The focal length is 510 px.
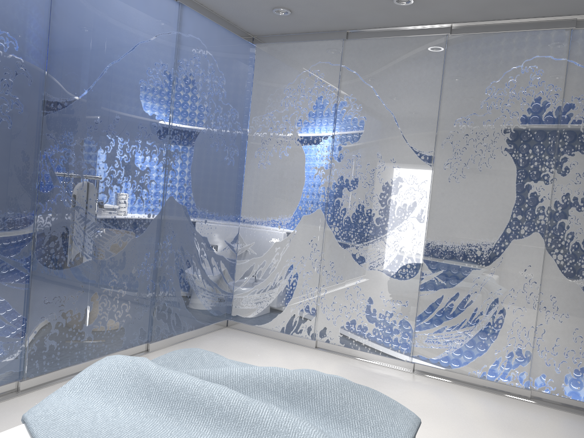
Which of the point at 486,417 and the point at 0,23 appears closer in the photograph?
the point at 0,23

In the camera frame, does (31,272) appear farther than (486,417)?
No

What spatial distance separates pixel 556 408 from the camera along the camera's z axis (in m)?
3.55

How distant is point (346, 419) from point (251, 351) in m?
2.35

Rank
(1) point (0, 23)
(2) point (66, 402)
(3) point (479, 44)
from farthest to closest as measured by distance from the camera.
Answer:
(3) point (479, 44) → (1) point (0, 23) → (2) point (66, 402)

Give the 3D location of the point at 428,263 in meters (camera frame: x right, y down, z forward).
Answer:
(1.08, 0.35, 4.02)

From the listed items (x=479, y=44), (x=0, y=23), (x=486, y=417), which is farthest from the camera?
(x=479, y=44)

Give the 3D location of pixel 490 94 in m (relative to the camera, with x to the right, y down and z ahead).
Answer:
(1.50, -0.94, 3.81)

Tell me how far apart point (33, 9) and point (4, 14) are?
19 cm

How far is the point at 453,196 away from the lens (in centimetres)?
393

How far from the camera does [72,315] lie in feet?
10.7

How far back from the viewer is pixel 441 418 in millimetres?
3208

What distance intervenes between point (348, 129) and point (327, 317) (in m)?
1.63

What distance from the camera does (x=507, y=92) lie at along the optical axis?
12.3ft

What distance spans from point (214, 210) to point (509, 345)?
261cm

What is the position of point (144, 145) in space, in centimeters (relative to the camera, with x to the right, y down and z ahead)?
(-107, -53, 366)

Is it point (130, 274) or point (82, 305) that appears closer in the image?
point (82, 305)

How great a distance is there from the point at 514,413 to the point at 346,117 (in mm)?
2575

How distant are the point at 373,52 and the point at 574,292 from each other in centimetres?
239

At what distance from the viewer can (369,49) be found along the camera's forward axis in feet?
13.8

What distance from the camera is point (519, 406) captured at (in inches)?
139

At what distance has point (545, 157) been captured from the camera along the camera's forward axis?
143 inches

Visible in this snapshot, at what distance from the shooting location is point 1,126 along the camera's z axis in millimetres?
2741
